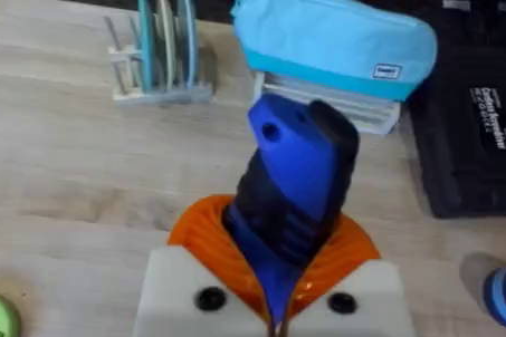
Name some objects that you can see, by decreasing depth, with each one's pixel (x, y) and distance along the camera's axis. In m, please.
1. plate: [188, 51], 0.472 m
2. light blue pouch: [353, 46], 0.461 m
3. plate: [170, 53], 0.447 m
4. plate: [148, 38], 0.437 m

